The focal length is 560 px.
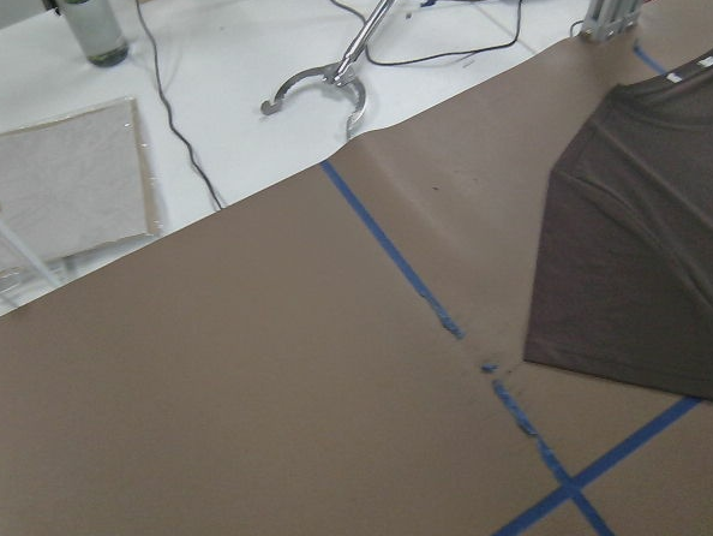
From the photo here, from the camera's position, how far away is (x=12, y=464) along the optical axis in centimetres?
46.3

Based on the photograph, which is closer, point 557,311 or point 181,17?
point 557,311

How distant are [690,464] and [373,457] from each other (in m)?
0.24

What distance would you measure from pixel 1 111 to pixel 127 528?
723mm

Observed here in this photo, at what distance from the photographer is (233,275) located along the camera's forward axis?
1.786ft

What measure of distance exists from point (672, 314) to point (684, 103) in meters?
0.27

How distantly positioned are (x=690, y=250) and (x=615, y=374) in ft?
0.51

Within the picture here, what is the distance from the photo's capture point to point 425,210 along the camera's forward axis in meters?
0.57

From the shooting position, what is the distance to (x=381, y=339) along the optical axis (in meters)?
0.50

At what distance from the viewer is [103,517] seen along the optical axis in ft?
1.43

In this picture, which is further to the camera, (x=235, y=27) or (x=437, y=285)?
(x=235, y=27)

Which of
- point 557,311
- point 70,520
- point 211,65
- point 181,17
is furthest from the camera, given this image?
point 181,17

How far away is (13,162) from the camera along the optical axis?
0.79 meters

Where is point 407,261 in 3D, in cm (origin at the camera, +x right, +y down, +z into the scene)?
(4.9, -0.6, 53.9)

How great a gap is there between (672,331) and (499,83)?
342 mm

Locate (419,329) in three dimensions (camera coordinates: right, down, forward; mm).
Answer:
(56, 55, 500)

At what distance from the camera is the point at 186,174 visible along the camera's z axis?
763mm

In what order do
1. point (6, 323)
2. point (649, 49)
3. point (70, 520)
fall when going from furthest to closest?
point (649, 49), point (6, 323), point (70, 520)

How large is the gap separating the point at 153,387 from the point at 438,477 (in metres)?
0.26

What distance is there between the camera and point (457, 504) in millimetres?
421

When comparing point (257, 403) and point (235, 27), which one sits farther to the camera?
point (235, 27)

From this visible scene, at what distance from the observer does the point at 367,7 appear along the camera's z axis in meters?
0.94

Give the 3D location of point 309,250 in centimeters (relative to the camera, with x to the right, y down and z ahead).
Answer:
(-4.7, -1.7, 55.4)
